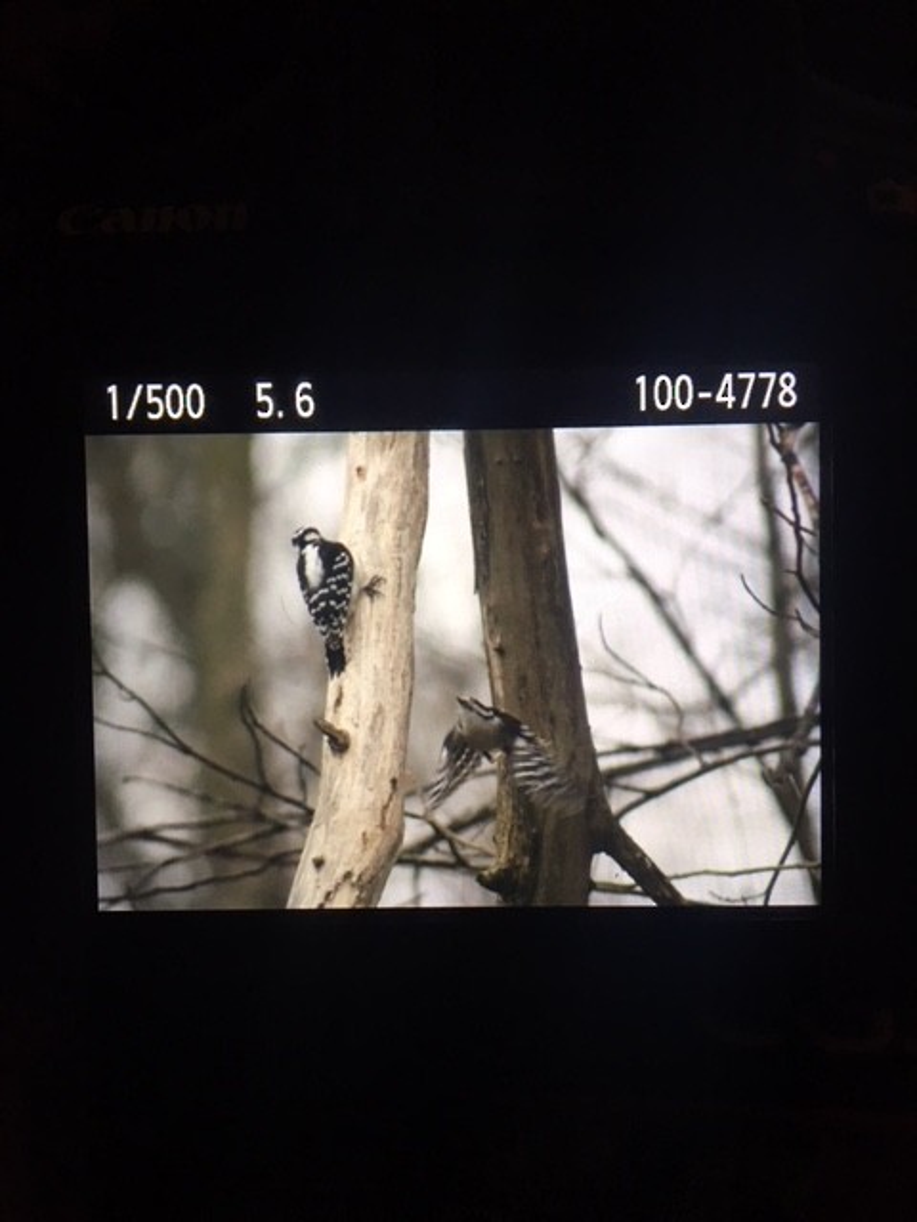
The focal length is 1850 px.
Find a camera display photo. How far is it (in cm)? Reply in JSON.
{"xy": [459, 644], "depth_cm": 15.5}
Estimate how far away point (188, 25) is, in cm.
16.4
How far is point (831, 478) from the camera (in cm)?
15.4
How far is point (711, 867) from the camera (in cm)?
15.5
